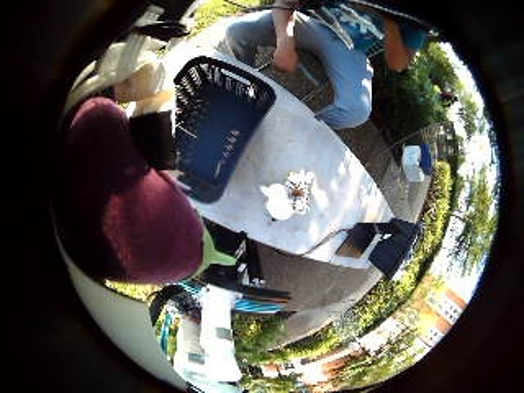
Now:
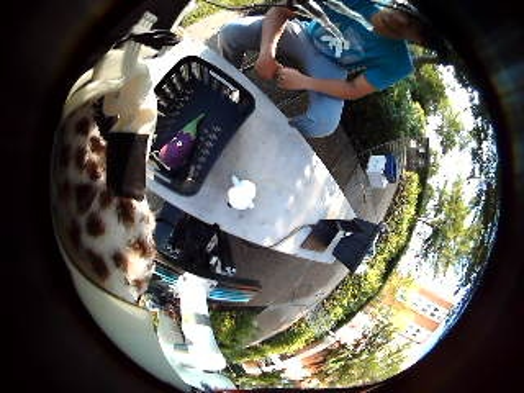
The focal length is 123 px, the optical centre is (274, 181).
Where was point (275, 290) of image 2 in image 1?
[306, 297]
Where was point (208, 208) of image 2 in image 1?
[234, 215]
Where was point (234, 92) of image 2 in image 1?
[251, 87]
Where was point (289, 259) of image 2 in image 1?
[322, 267]
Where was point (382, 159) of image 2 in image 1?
[416, 150]
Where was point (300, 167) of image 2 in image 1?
[333, 165]
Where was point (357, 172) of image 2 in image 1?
[392, 166]
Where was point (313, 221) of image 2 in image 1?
[350, 225]
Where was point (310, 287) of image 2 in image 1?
[341, 293]
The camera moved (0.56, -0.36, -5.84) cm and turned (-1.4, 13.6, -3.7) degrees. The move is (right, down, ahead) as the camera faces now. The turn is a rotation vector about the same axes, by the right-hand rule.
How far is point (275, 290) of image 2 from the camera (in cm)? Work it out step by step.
Same point in image 1: (306, 297)
Lens distortion: too large to triangulate
Estimated depth ≈ 154.5 cm
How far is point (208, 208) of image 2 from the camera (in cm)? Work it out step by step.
Same point in image 1: (234, 215)
Lens distortion: too large to triangulate
Estimated depth ≈ 47.3 cm
